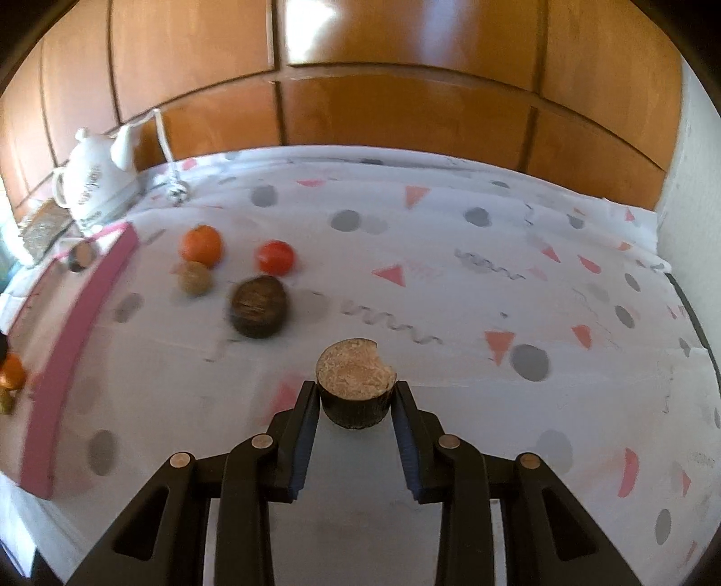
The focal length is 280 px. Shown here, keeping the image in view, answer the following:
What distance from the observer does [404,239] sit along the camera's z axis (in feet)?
0.772

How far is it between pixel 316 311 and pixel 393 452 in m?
0.100

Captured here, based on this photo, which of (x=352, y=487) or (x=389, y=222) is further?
(x=389, y=222)

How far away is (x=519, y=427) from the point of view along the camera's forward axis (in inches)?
4.85

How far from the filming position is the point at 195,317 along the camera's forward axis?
17.1 cm

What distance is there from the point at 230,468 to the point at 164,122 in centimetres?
55.9

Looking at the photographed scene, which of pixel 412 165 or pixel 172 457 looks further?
pixel 412 165

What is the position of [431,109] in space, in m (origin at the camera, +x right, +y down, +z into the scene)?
(0.110, -0.290, 0.303)

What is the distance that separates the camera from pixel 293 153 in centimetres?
35.9

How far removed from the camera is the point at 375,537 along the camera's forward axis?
0.090 meters

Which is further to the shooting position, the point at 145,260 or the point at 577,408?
the point at 145,260

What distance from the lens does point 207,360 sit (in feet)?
0.489

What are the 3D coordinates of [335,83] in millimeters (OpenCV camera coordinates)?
(-27, -327, 291)

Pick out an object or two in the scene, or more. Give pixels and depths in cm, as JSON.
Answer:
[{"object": "cut dark stub", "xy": [355, 388], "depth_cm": 10.3}]

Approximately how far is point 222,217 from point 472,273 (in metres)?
0.246

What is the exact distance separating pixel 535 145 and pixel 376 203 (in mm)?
303

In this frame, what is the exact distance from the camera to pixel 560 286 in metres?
0.201

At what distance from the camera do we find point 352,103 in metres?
0.313
